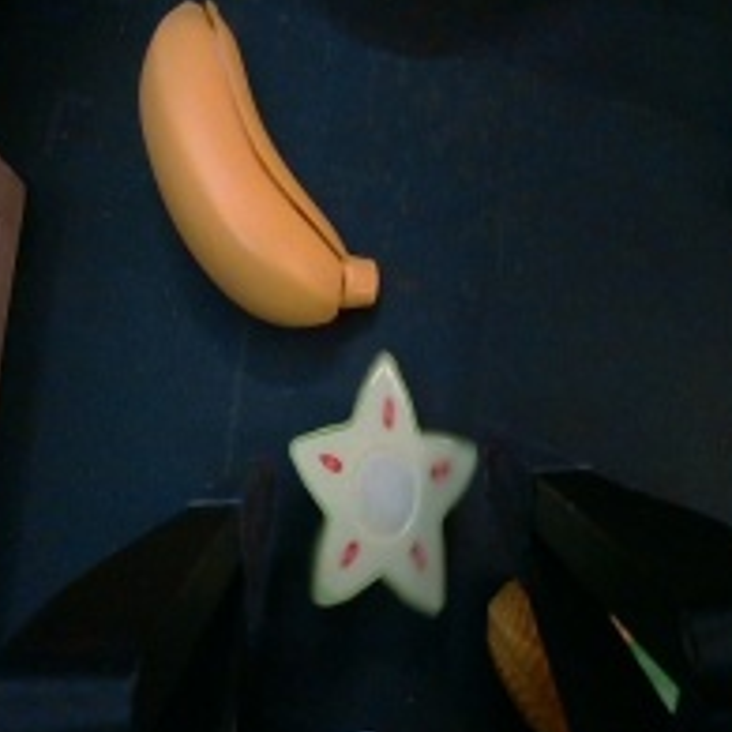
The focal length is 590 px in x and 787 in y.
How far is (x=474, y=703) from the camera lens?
0.168 m

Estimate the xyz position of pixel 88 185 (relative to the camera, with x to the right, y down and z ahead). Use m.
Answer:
(-0.087, -0.042, 0.184)

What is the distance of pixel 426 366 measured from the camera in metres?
0.182

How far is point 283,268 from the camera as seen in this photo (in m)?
0.160

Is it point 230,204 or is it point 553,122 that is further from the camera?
point 553,122

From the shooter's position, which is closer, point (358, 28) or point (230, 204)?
point (230, 204)

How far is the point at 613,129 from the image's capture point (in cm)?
19.8

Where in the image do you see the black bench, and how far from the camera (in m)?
(602,268), 0.190 m

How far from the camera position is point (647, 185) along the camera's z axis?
0.641ft

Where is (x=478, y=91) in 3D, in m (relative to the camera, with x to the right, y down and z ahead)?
(0.038, -0.069, 0.197)

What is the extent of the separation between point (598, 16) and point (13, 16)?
0.197 m

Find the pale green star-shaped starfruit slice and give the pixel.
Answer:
[388, 478]

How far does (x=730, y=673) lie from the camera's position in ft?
0.234

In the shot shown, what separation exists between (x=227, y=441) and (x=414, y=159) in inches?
3.53

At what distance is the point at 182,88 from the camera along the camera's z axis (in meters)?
0.159

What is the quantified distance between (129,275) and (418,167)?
94mm

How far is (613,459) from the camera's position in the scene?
18.1 cm

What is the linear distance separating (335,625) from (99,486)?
75 mm
